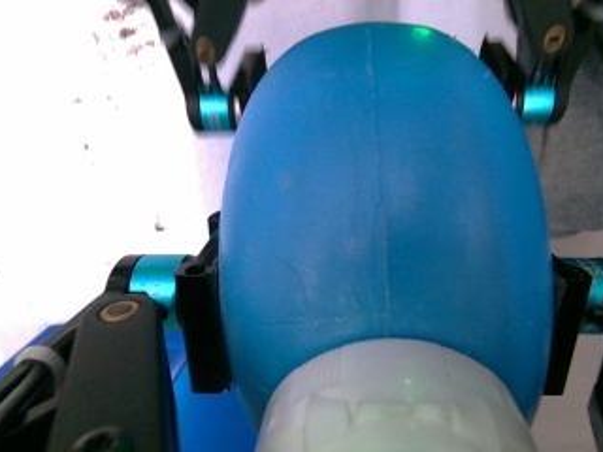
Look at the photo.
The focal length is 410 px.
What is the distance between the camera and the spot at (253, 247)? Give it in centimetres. It's roughly 7.2 cm from the lens.
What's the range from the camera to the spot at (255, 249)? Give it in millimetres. I'd estimate 72 mm.
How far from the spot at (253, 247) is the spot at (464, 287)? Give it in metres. About 0.036 m.
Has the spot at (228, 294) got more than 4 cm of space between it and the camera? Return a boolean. True
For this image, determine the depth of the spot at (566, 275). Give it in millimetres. Its depth is about 79 mm.
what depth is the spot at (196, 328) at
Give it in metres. 0.085 m or so.
